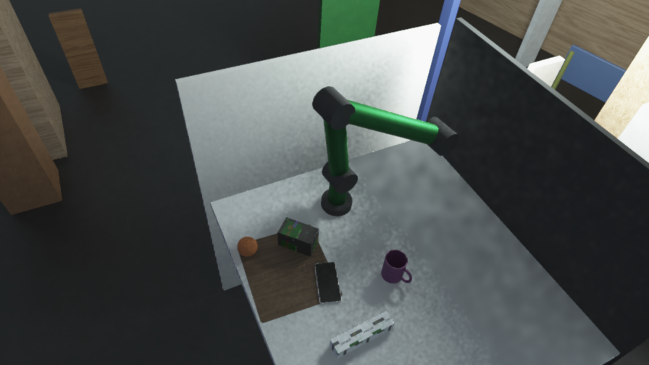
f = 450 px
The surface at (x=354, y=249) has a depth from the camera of 1.6 m.
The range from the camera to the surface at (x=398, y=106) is 1.9 m.
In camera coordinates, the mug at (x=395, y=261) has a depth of 1.5 m.
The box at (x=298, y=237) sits 1.5 m from the camera.
